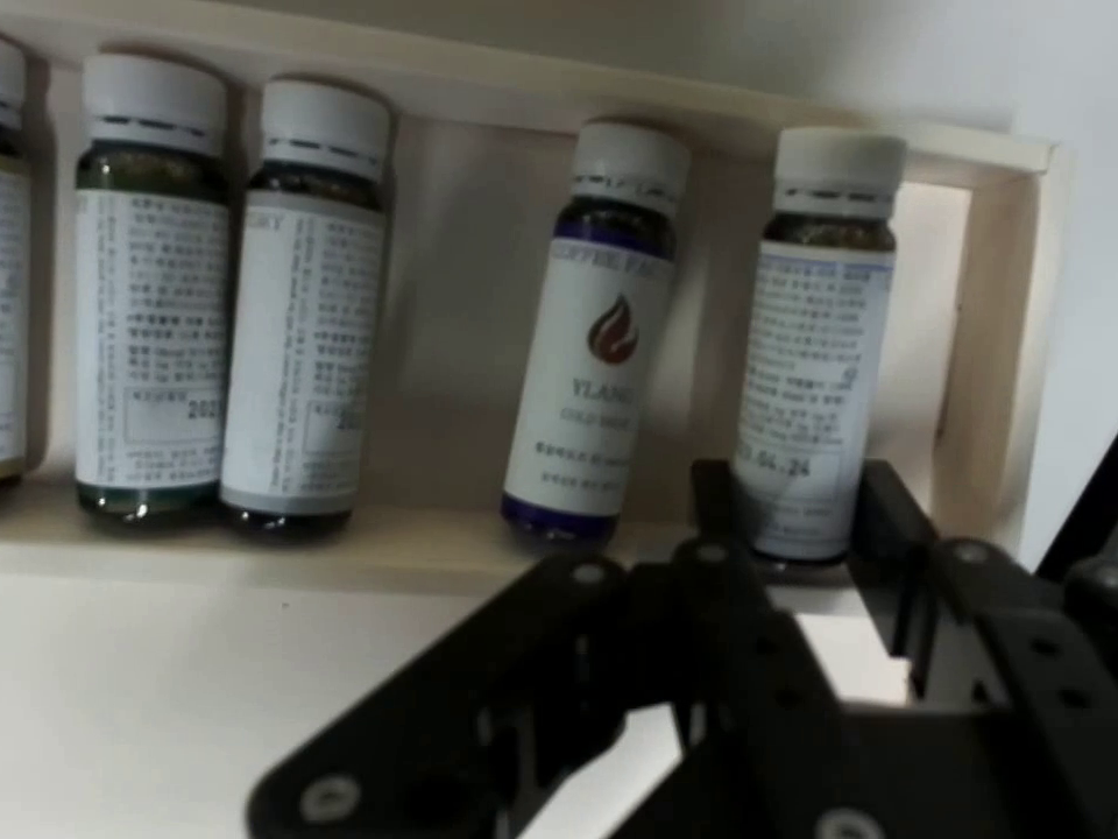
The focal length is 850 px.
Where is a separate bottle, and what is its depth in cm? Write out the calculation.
Pixel: (317, 223)
Endpoints: (285, 537), (330, 87)
Size in the image = √((330 − 285)² + (537 − 87)²) = 452 px
True size ≈ 7.8 cm
Distance = focal length × true size / size in the image = 850 × 7.8 / 452 = 14.7 cm
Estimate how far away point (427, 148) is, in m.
0.165
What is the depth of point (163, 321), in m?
0.151
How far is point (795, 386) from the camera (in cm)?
15.0
